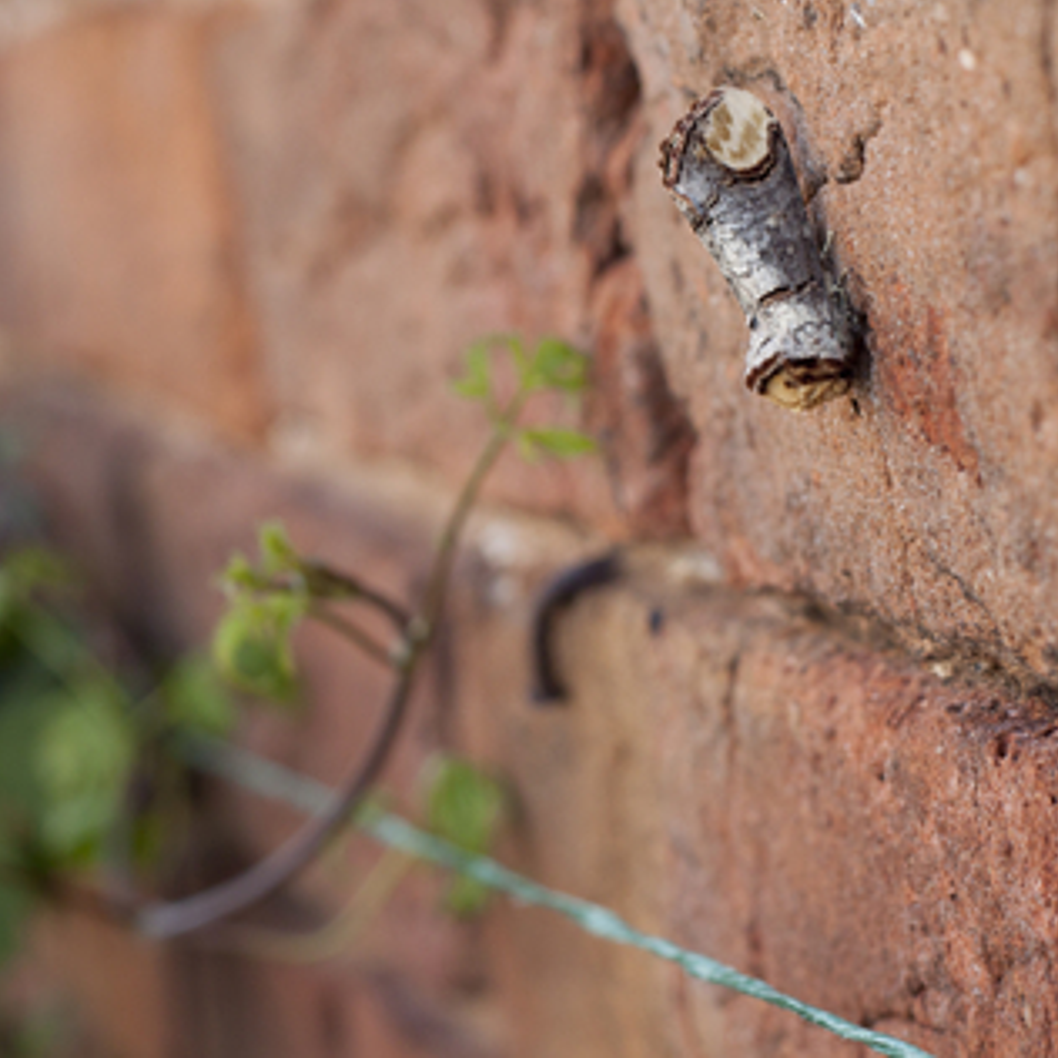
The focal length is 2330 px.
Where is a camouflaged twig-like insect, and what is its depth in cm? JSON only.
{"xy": [761, 246], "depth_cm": 21.5}
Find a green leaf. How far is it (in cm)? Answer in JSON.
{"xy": [85, 768], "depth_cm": 37.8}
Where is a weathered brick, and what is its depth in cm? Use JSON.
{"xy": [430, 192], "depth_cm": 29.7}
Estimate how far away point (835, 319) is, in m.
0.22
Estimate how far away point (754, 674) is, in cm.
24.5
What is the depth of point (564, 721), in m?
0.29
